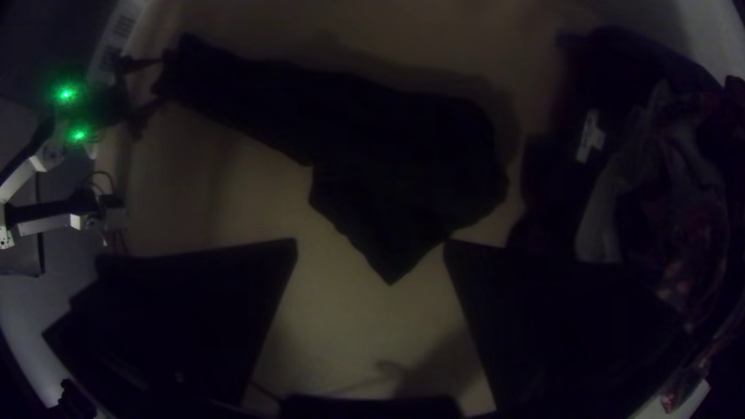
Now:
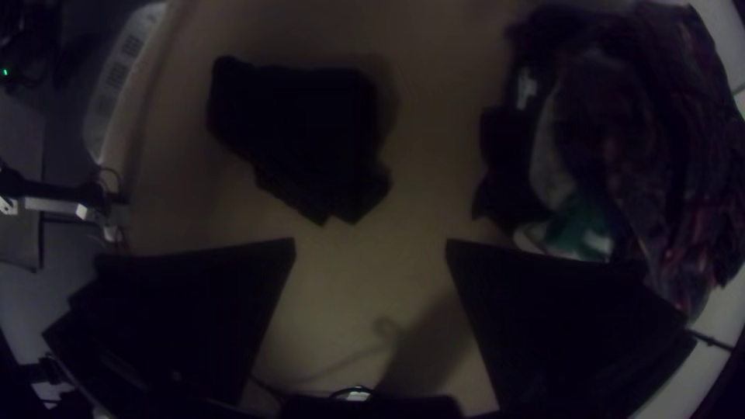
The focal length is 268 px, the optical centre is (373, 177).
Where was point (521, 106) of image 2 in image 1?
[581, 158]
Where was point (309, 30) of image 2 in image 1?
[320, 15]
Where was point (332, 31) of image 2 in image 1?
[349, 18]
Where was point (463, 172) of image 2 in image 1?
[497, 210]
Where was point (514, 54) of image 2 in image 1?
[565, 70]
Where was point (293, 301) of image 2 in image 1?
[301, 327]
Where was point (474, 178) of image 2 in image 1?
[508, 217]
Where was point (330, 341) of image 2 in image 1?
[339, 365]
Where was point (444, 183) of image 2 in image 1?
[475, 221]
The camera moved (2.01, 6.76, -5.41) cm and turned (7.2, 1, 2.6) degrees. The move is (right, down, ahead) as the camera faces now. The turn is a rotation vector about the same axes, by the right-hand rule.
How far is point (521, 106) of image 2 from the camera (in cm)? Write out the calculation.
Same point in image 1: (581, 158)
Lens distortion: too large to triangulate
Depth: about 22.4 cm
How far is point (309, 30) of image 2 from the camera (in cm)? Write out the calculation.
Same point in image 1: (320, 15)
Lens distortion: too large to triangulate
Depth: about 37.8 cm
